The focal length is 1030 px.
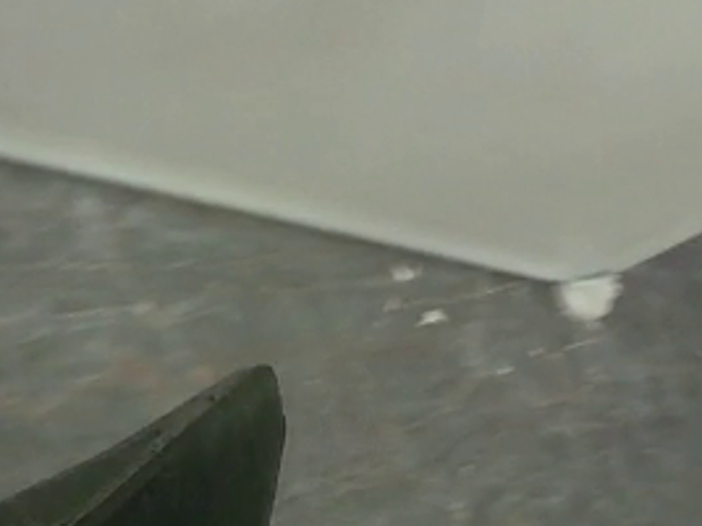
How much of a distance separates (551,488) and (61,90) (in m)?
0.281

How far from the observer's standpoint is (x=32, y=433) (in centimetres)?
36.2

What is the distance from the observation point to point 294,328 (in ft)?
1.427

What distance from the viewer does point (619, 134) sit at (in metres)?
0.391

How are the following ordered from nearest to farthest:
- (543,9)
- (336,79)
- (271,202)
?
(543,9)
(336,79)
(271,202)

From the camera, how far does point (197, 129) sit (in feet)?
1.236

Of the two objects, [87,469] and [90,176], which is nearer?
[87,469]

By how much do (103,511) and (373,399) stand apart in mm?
349

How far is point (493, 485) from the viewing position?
46.3cm

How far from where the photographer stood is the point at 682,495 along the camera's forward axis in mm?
532

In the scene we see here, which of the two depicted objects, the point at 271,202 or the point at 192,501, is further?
the point at 271,202

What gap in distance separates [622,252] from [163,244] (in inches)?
8.73

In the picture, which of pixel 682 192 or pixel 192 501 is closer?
pixel 192 501

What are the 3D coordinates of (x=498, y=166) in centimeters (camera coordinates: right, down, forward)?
(6.0, -3.9, 41.1)

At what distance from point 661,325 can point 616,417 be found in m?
0.078

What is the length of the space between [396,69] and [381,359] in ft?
0.499

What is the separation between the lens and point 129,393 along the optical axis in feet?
1.265

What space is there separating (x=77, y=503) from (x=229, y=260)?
0.331 m

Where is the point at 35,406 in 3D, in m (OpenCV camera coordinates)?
(-0.103, 0.048, 0.366)

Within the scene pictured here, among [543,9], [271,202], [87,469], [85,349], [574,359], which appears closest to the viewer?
[87,469]

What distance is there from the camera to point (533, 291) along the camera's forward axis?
0.526 meters

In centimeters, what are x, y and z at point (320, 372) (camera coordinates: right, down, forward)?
(-1.1, 4.6, 43.4)

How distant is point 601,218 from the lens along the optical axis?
1.514ft
